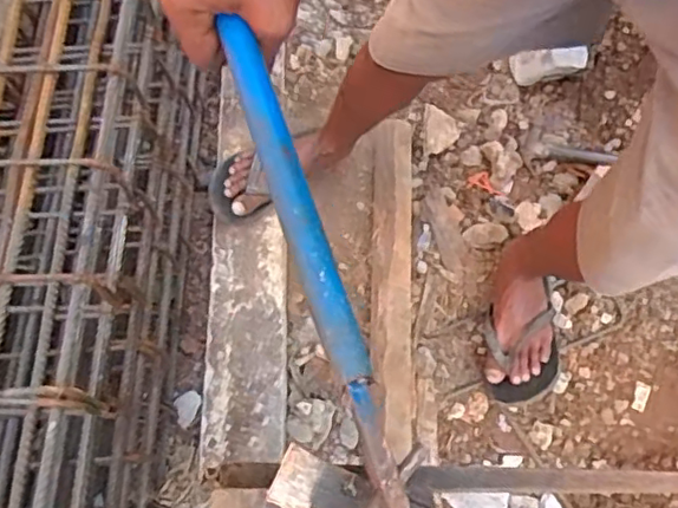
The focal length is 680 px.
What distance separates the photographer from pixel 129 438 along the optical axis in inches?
34.04

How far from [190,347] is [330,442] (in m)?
0.282

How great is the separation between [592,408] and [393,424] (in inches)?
13.06

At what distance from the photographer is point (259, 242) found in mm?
1197

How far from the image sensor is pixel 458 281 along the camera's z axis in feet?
4.018

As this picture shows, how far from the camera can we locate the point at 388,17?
0.745 meters

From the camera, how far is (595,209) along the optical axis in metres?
0.706

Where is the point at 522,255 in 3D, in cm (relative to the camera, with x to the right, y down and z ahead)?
(30.1, 0.3, 110.8)

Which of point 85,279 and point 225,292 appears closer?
point 85,279

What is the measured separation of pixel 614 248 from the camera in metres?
0.672

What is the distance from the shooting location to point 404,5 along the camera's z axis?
2.364 ft

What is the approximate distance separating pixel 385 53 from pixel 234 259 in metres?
0.542

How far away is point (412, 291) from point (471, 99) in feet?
1.397

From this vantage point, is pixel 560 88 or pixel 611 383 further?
pixel 560 88

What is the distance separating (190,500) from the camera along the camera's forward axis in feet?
3.368

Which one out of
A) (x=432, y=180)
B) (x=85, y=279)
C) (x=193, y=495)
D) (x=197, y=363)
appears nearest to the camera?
(x=85, y=279)

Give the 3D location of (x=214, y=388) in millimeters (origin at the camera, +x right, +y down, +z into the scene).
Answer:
(-202, 217, 1097)

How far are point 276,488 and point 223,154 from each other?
3.227 ft

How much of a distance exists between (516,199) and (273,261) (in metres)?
0.479

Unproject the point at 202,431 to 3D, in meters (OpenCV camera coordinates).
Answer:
(-0.218, 0.284, 1.079)

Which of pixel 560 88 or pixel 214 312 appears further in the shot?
pixel 560 88

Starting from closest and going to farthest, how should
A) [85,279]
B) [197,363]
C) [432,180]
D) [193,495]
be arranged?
[85,279] < [193,495] < [197,363] < [432,180]

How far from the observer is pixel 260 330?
114.3 cm
